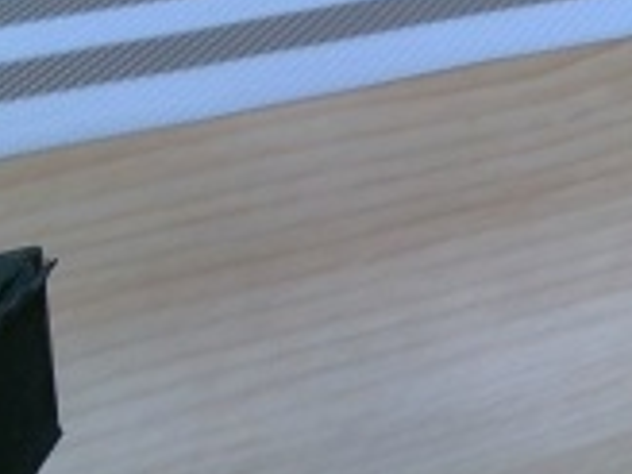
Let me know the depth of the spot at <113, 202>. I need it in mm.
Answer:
The camera is 158 mm from the spot at <113, 202>.
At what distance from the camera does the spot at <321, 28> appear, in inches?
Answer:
It's 7.3 in away.
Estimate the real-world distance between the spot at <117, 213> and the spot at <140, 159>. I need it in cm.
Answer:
Approximately 1.3 cm.
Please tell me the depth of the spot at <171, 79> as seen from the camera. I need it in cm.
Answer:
Estimated at 17.5 cm.
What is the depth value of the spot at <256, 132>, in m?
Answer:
Estimated at 0.169 m.
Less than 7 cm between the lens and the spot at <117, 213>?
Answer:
no
